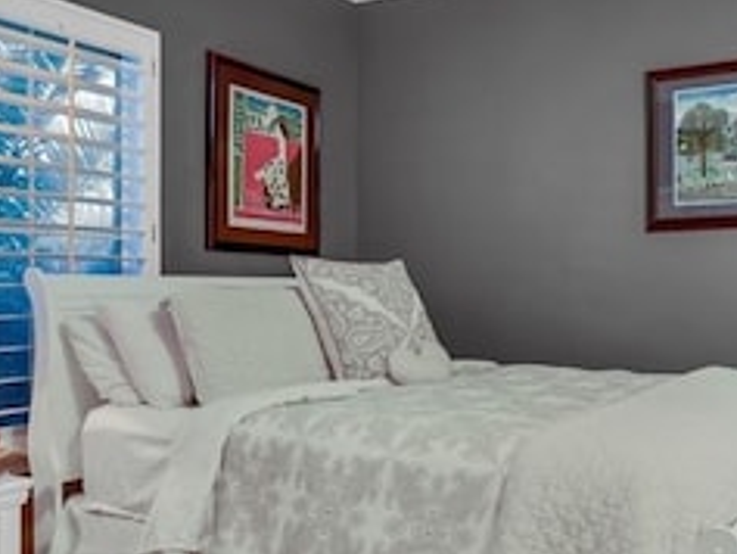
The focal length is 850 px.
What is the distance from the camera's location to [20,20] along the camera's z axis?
9.47 ft

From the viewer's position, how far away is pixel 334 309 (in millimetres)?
3031

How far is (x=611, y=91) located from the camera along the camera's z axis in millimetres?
3540

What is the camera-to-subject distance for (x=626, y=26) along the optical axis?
349 cm

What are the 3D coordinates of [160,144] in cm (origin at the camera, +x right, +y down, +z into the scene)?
(-74, -49, 334)

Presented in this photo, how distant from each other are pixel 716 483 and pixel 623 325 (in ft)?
6.47

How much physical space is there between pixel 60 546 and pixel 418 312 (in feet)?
4.56

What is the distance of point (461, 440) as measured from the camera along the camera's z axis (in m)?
1.92

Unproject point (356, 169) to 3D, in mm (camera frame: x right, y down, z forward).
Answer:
(-27, -539, 4337)

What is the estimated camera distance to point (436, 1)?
13.3 ft

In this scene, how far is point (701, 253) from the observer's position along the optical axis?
130 inches

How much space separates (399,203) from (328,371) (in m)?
1.44

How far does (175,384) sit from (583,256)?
6.01ft

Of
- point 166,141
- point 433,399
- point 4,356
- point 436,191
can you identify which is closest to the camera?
point 433,399

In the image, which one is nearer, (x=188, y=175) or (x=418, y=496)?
(x=418, y=496)

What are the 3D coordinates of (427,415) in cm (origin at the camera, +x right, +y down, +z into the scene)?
(16, 35, 215)

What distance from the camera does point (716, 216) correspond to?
3.24 meters

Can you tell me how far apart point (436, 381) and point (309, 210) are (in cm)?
134

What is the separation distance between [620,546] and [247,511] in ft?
3.22

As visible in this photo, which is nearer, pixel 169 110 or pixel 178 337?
pixel 178 337

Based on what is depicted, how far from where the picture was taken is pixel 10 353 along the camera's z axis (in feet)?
9.41

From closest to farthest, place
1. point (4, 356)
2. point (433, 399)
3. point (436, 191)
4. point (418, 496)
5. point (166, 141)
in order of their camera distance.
point (418, 496) → point (433, 399) → point (4, 356) → point (166, 141) → point (436, 191)
